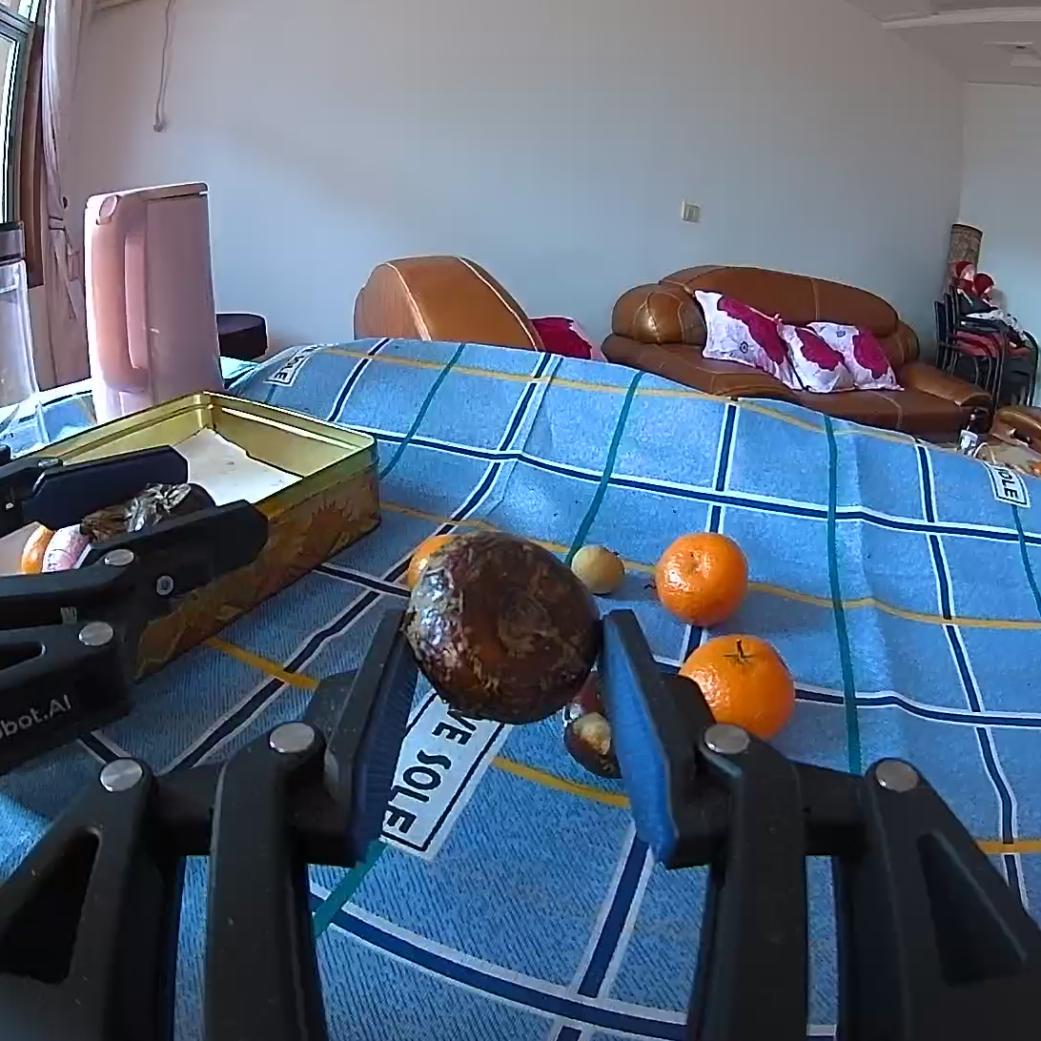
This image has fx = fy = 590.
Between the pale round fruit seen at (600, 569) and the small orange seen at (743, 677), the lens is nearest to the small orange.
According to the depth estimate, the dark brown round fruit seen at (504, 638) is 10.3 cm from the camera.
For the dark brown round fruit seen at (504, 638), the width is 3.8 cm.
